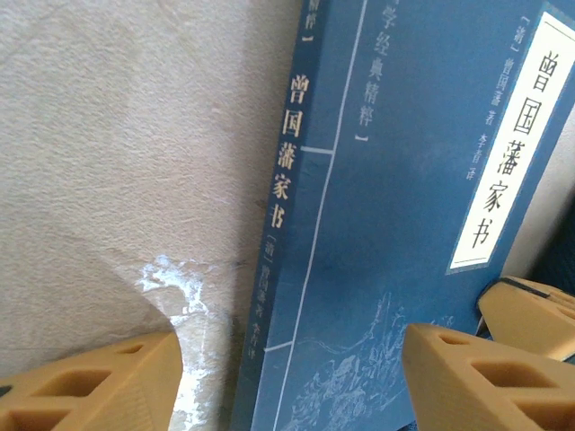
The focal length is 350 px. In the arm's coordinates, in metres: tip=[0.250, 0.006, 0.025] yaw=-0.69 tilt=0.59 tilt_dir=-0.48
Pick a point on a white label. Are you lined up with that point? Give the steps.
White label: pixel (550, 60)
Spot straight below the gripper: (291, 346)
Gap right in the image ≈ 0.099 m
Gap up in the image ≈ 0.072 m
Image right, in the arm's axes = (cos(yaw), sin(yaw)) = (cos(-0.69), sin(-0.69)) = (0.771, -0.637)
Image up, in the arm's axes = (-sin(yaw), cos(yaw)) = (0.637, 0.771)
Move = gap right * image right + gap up * image up = 0.099 * (0.771, -0.637) + 0.072 * (0.637, 0.771) = (0.122, -0.008) m
Goal = tip + move = (0.250, 0.006) + (0.122, -0.008) = (0.372, -0.002) m
Distance to move = sqrt(0.122^2 + (-0.008)^2) = 0.122 m
Lined up (within 0.02 m)? 0.122 >= 0.02, so no
